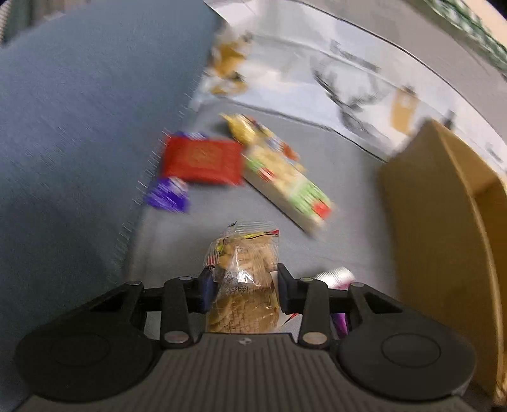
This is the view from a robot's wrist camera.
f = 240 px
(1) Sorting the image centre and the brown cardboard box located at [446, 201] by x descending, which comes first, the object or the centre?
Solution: the object
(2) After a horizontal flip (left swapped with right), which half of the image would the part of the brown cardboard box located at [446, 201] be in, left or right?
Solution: left
